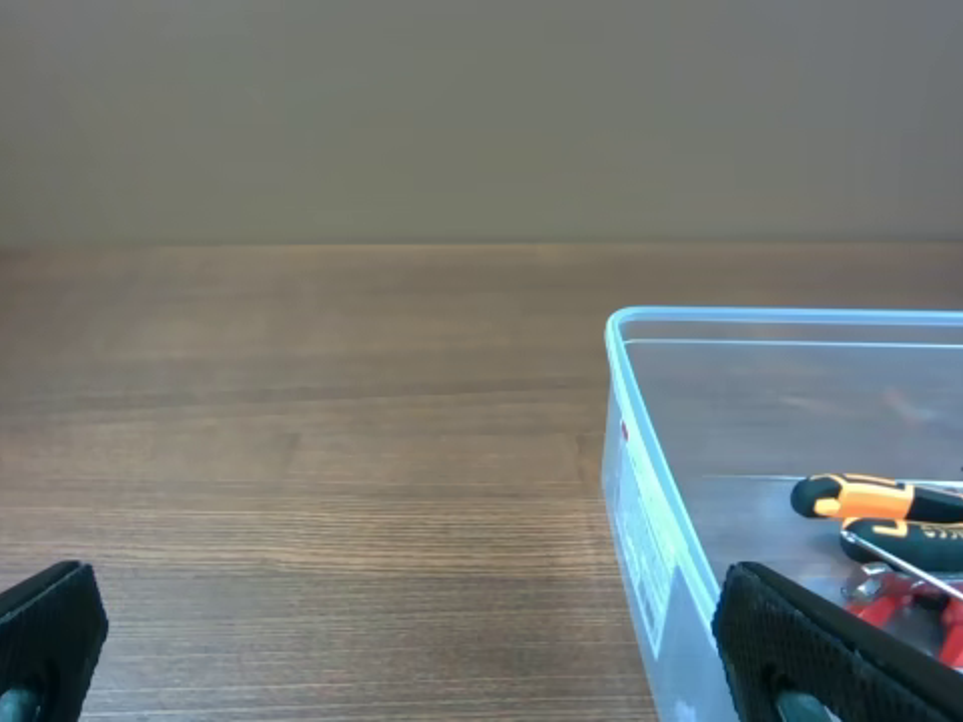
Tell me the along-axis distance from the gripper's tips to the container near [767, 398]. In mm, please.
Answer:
208 mm.
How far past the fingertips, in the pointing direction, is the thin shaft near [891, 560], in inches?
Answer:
5.3 in.
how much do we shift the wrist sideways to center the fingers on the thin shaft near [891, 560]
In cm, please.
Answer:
Right 19.9 cm.
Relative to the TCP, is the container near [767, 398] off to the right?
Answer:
Yes.
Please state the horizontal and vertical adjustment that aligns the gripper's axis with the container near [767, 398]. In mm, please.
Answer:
Right 174 mm, down 83 mm.
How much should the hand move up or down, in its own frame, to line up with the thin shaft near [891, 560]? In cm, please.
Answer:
Down 11.9 cm.
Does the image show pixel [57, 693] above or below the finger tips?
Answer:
Below.
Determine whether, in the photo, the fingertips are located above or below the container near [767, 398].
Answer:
Below.
